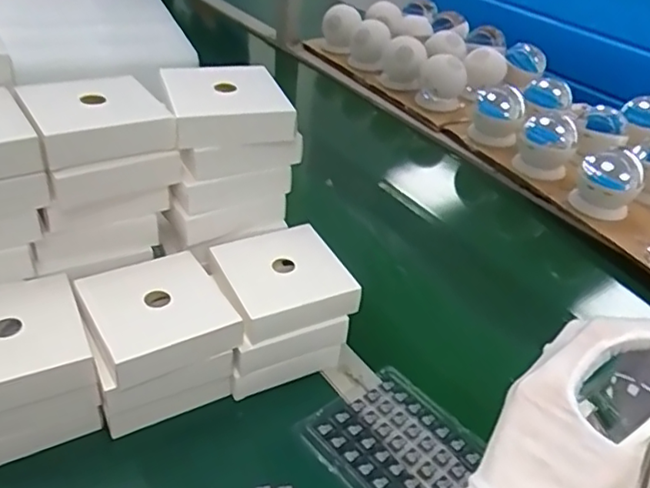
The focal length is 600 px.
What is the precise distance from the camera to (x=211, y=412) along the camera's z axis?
1.653 ft

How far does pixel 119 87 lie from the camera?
1.873 ft

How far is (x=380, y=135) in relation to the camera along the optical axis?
1164mm

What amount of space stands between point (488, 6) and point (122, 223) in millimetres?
968

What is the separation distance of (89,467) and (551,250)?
72.0 centimetres

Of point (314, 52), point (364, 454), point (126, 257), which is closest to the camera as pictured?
point (364, 454)

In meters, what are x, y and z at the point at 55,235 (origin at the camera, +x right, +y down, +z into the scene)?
(-0.222, -0.007, 0.490)

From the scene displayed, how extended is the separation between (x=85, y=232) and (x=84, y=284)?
44mm

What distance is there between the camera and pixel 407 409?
516 millimetres

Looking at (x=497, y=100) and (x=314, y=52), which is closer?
(x=497, y=100)

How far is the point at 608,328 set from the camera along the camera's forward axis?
300mm

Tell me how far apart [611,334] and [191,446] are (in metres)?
0.338

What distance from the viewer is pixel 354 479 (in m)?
0.452

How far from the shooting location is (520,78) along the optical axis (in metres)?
1.099

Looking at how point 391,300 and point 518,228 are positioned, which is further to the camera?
point 391,300

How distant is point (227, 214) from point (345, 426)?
21.3 cm

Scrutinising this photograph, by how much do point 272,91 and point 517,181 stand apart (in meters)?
0.496

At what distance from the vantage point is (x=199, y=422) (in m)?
0.499

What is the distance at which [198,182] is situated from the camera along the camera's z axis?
1.704 feet

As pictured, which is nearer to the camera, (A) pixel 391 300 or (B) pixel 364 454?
(B) pixel 364 454

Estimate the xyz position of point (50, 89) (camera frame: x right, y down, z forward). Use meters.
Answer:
(-0.250, -0.141, 0.543)

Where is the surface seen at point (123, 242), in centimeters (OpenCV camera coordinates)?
(-17.6, -0.1, 52.3)

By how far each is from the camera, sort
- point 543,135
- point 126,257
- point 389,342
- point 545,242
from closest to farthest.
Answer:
point 126,257, point 543,135, point 545,242, point 389,342
